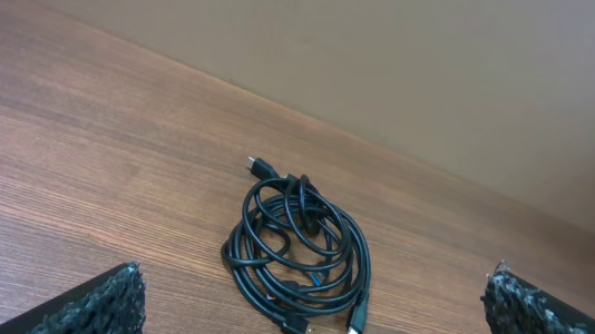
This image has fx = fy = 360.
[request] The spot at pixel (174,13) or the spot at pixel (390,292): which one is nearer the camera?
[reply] the spot at pixel (390,292)
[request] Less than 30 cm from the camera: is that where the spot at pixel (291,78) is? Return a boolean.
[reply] false
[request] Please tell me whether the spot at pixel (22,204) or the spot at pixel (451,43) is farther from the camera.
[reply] the spot at pixel (451,43)
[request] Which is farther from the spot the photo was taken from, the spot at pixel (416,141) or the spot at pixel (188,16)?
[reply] the spot at pixel (416,141)
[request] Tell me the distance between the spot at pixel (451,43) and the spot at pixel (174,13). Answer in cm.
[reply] 43.4 cm
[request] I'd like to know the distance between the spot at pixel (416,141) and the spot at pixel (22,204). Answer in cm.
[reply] 57.4 cm
